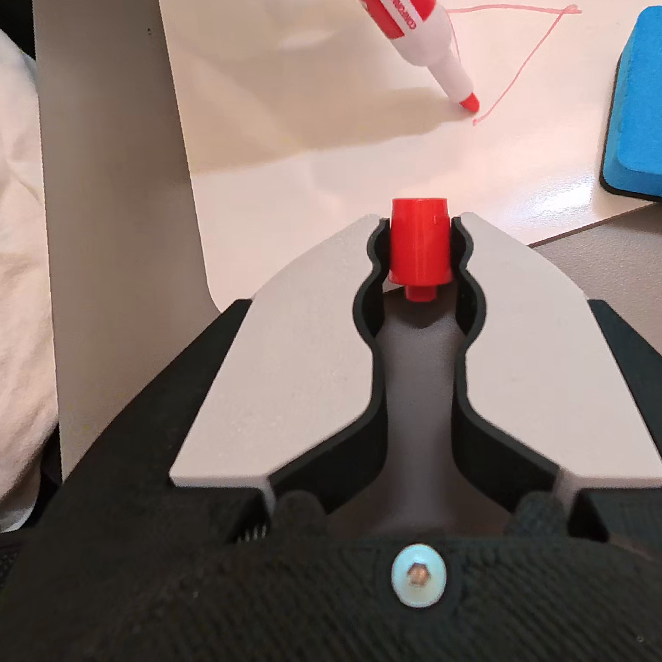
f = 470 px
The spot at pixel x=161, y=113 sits 18.4 cm from the camera.
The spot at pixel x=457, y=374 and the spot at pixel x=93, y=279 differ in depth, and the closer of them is the spot at pixel x=457, y=374.
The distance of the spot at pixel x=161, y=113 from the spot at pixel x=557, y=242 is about 15.4 cm.
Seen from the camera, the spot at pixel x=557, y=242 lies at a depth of 13.1 cm.
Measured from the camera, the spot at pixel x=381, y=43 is 15.4 cm away.
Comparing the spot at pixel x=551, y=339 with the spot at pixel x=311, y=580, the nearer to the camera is the spot at pixel x=311, y=580.
